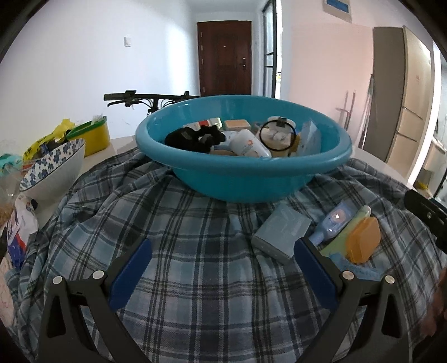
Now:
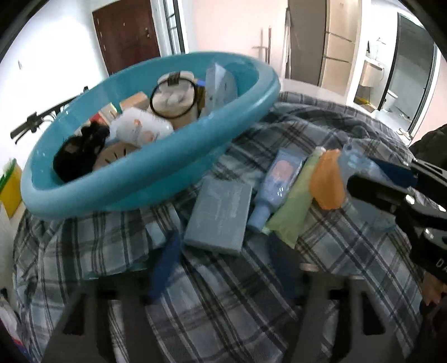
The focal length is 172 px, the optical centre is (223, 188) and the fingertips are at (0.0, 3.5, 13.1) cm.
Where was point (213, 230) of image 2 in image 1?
[276, 238]
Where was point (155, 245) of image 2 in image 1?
[233, 229]
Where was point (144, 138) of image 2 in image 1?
[250, 155]
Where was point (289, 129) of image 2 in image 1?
[349, 187]
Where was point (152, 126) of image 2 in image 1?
[259, 149]
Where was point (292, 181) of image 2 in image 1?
[343, 225]
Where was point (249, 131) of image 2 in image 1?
[321, 179]
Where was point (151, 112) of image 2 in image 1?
[259, 139]
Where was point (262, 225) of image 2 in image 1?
[314, 245]
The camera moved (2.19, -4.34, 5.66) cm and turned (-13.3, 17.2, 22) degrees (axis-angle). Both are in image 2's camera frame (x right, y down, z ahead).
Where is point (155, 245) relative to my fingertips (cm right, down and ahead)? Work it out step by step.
In image 1: (233, 229)
Lens distortion: too large to triangulate
Depth by eye ≈ 13.7 cm
Right of the camera ≈ -5.9 cm
Down from the camera ≈ 5.0 cm
From the fingertips = (right, down, depth) - fingertips = (-5.9, 5.0, 13.7) - (0.0, 3.5, 13.1) = (-5.9, 1.5, 0.6) cm
Between the fingers? no
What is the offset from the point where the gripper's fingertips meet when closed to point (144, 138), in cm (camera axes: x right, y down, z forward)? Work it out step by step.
In image 1: (250, 155)
Lens distortion: too large to triangulate
Depth by eye ≈ 15.6 cm
Right of the camera ≈ -8.0 cm
Down from the camera ≈ -5.1 cm
From the fingertips = (right, down, depth) - fingertips = (-8.0, -5.1, 15.6) - (0.0, 3.5, 13.1) = (-8.0, -8.6, 2.5) cm
Between the fingers? no
